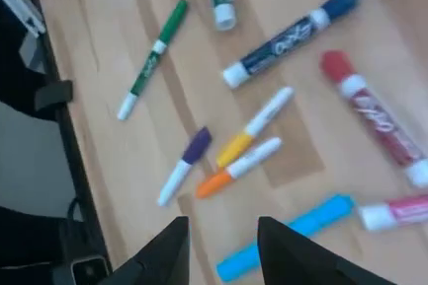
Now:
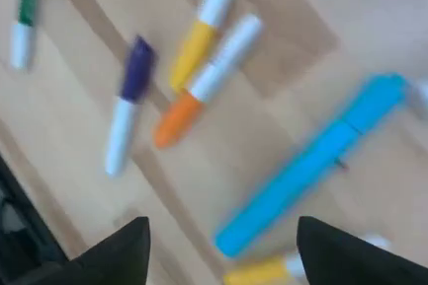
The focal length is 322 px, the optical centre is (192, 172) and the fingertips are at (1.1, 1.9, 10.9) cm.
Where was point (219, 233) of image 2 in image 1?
[220, 263]
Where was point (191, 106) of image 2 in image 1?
[226, 178]
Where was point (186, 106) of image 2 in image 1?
[223, 177]
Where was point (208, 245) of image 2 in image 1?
[211, 271]
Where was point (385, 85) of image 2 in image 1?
[340, 201]
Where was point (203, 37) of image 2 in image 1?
[244, 140]
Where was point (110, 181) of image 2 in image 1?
[157, 210]
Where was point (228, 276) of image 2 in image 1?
out of view
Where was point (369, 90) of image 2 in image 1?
[330, 201]
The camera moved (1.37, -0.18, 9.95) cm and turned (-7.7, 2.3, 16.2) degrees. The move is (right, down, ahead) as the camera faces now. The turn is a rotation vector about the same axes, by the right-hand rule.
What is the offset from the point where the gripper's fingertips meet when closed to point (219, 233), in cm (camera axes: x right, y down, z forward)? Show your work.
Match in image 1: (220, 263)
Lens distortion: small
Corrected for the turn = (220, 263) rotated by (7.7, -2.3, -16.2) degrees = (224, 209)
Disparity in y = 209 - 233 = -24 px
Pixels from centre = 209 - 172 = 37 px
Depth = (focal length * move down - pixels from centre * move ahead) / disparity = (322 * (-0.18) - 37 * 9.95) / (-24) = (-57.96 - 368.15) / (-24) = -426.11 / (-24) = 17.8 cm
Right of the camera = (x - centre x) * depth / focal length = (219 - 192) * 17.8 / 322 = 1.5 cm
Down from the camera = (y - centre y) * depth / focal length = (233 - 172) * 17.8 / 322 = 3.4 cm
Offset = (right, down, depth) - fingertips = (1.5, 3.4, 17.8) - (1.1, 1.9, 10.9) = (0.4, 1.5, 6.9) cm
Would the fingertips close on that exact spot? no
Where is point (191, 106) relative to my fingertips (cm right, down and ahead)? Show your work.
Match in image 1: (226, 178)
Lens distortion: small
Corrected for the turn = (226, 178) rotated by (7.7, -2.3, -16.2) degrees = (208, 127)
Disparity in y = 127 - 106 = 21 px
Pixels from centre = 127 - 172 = -45 px
Depth = (focal length * move down - pixels from centre * move ahead) / disparity = (322 * (-0.18) - (-45) * 9.95) / 21 = (-57.96 - (-447.75)) / 21 = 389.79 / 21 = 18.6 cm
Right of the camera = (x - centre x) * depth / focal length = (191 - 192) * 18.6 / 322 = -0.1 cm
Down from the camera = (y - centre y) * depth / focal length = (106 - 172) * 18.6 / 322 = -3.8 cm
Offset = (right, down, depth) - fingertips = (-0.1, -3.8, 18.6) - (1.1, 1.9, 10.9) = (-1.2, -5.7, 7.7) cm
Would the fingertips close on that exact spot? no
